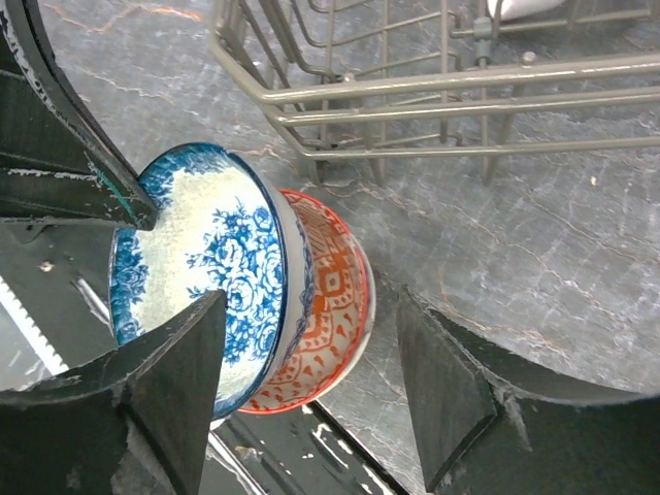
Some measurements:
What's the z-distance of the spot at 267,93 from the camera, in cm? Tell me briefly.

Around 17.3 centimeters.

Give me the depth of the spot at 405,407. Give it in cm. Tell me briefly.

Approximately 28.0 centimeters.

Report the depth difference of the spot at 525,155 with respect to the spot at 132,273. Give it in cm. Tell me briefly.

About 7.8 centimeters further away.

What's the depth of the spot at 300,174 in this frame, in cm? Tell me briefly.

Approximately 33.5 centimeters.

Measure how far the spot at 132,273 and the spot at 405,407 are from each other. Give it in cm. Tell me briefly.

Roughly 18.1 centimeters in a straight line.

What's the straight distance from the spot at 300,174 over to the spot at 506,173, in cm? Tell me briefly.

Looks like 14.4 centimeters.

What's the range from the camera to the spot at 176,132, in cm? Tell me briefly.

Somewhere near 37.1 centimeters.

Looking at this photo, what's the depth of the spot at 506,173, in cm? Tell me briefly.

Approximately 30.2 centimeters.

